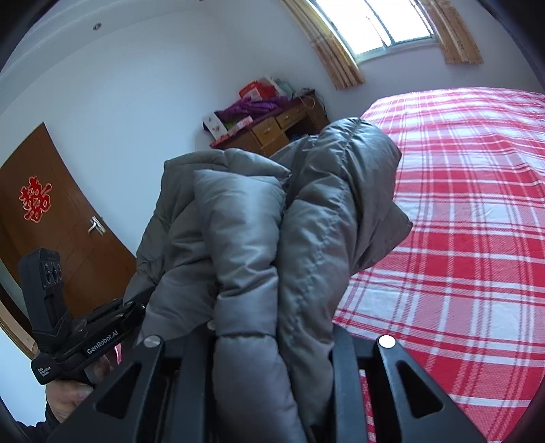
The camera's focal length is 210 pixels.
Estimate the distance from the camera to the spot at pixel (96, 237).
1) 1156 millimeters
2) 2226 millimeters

1

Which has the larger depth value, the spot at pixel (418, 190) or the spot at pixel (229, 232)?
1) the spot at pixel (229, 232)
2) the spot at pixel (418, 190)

2

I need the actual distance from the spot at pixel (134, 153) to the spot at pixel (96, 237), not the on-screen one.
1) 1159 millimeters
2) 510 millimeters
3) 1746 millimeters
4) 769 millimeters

4

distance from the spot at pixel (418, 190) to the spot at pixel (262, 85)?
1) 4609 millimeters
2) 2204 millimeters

2

